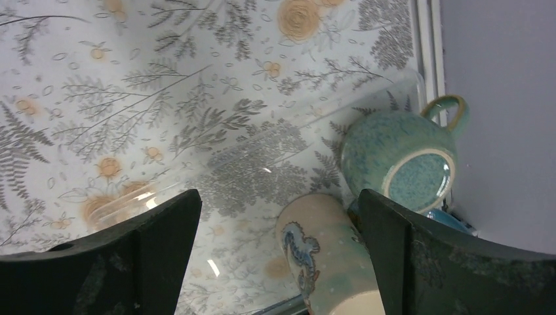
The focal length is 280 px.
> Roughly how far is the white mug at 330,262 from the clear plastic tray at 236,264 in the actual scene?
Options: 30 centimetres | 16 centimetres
16 centimetres
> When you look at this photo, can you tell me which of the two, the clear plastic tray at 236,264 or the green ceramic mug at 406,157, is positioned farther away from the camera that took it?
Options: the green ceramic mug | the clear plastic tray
the clear plastic tray
